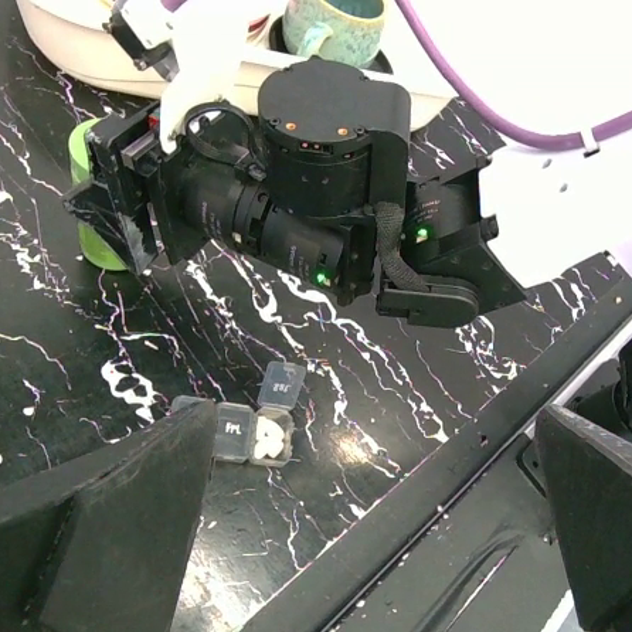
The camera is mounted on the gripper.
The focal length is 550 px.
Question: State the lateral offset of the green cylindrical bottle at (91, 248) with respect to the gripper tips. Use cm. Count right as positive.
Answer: -21.4

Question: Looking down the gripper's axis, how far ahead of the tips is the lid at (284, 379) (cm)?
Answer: 15.6

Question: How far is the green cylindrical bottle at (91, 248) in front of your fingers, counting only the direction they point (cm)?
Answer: 23.3

